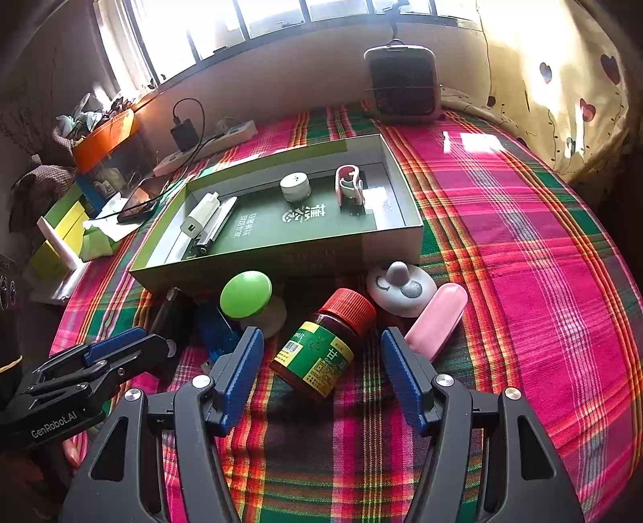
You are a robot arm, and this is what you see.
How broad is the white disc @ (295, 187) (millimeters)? 27 mm
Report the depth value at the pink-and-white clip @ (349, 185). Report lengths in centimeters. 21.2 cm
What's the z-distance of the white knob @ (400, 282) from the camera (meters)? 0.127 m
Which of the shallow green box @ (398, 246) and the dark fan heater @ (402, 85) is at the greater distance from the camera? the dark fan heater
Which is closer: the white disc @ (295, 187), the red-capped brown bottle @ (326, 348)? the red-capped brown bottle
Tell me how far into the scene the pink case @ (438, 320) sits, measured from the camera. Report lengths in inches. 4.3 in
